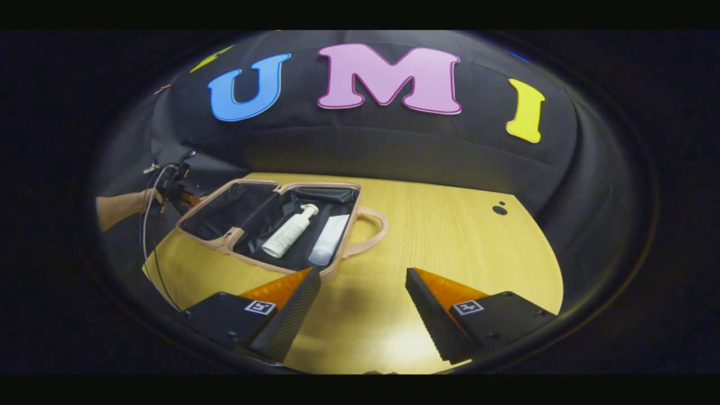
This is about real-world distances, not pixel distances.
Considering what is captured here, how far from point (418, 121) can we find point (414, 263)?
0.396m

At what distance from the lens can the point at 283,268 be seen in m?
0.276

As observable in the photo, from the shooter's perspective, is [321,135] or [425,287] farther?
[321,135]

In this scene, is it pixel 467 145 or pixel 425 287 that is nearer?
pixel 425 287

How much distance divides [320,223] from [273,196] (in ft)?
0.477

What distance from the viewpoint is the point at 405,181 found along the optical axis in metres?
0.571

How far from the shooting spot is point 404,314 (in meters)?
0.222

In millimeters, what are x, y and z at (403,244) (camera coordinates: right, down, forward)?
(92, 68, 352)

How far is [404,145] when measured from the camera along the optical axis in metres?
0.442

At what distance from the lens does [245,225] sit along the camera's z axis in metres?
0.304

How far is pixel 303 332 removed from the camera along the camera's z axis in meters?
0.190

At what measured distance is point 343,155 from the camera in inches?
20.09

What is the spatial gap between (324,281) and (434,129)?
484 mm

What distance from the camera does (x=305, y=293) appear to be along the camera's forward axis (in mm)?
104

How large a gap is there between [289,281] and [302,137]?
0.495m

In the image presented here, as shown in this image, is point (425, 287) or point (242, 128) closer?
point (425, 287)

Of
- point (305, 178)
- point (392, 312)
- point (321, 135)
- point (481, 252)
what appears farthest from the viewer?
point (305, 178)

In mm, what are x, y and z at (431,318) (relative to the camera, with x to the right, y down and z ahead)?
(43, 71, 78)

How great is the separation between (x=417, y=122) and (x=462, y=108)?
15.1cm

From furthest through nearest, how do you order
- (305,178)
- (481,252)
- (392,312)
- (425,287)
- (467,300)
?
(305,178), (481,252), (392,312), (425,287), (467,300)

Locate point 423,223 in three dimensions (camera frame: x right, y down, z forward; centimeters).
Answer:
(15.8, 2.0, 40.5)

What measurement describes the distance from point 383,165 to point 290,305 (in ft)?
1.709

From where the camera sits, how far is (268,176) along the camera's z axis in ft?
2.051
